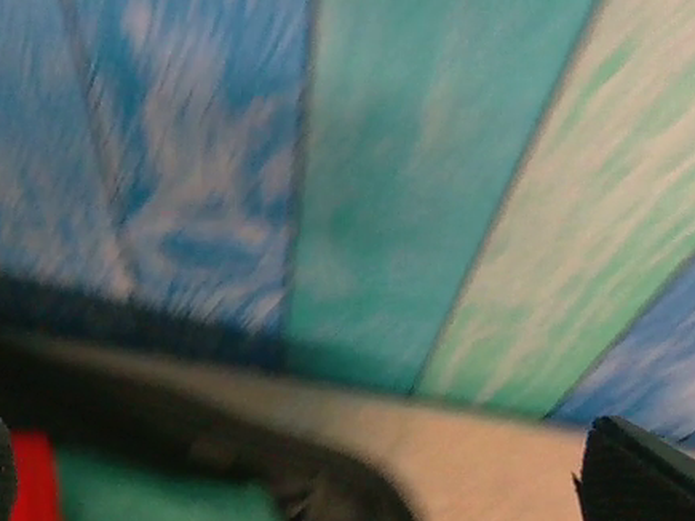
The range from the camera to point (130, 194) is 312 mm.
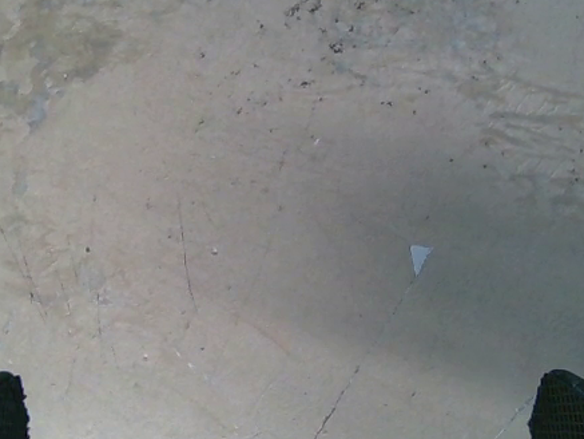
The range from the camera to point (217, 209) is 265 mm.
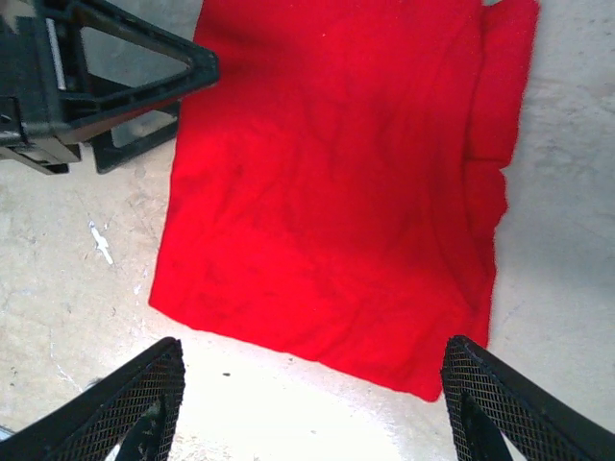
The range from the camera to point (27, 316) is 286 mm.
